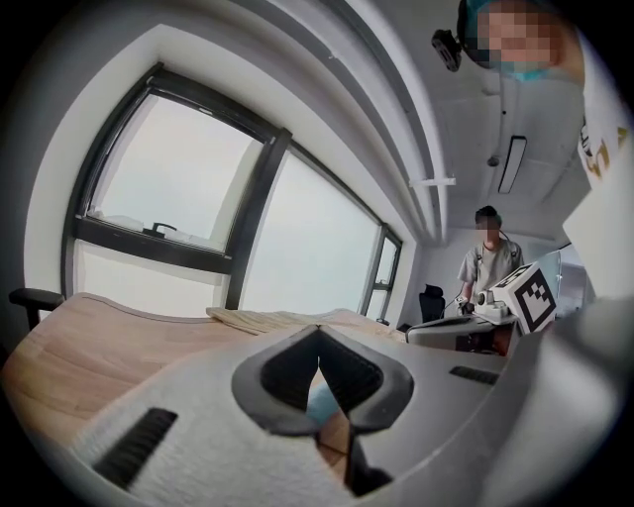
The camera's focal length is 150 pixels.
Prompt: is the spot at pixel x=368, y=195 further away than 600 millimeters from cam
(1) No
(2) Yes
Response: 2

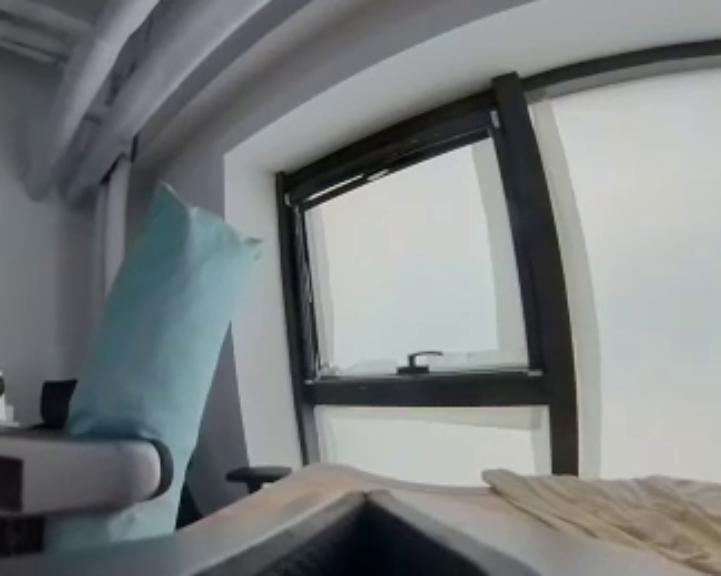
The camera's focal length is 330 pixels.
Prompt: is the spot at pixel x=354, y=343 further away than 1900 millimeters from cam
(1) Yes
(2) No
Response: 2

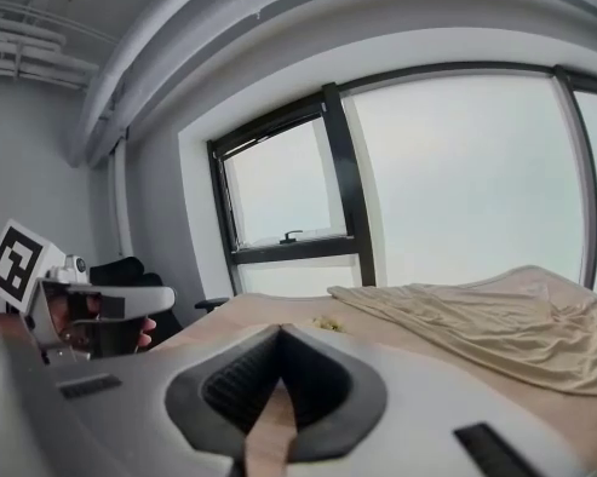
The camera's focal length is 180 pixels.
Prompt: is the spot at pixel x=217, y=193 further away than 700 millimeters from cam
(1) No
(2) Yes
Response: 2

